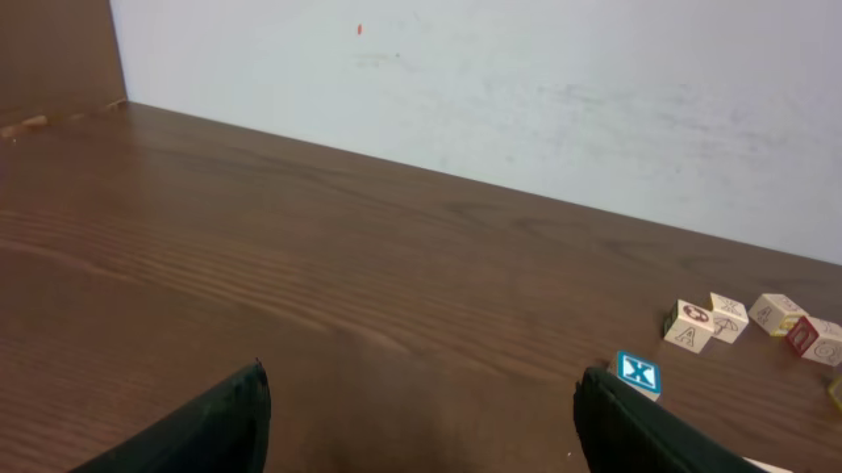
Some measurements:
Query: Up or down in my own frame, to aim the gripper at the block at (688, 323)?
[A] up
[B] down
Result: B
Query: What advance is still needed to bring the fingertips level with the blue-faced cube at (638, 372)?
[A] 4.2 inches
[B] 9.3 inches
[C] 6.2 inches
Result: C
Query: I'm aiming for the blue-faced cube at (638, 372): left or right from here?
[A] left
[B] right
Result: B
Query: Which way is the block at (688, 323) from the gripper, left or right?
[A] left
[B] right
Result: B
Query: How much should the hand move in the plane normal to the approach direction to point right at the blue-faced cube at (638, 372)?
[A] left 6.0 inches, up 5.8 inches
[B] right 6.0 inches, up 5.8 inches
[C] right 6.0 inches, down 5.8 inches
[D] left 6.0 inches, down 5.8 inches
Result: C
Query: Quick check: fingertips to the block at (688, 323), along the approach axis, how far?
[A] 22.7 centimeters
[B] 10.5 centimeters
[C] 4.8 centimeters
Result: A
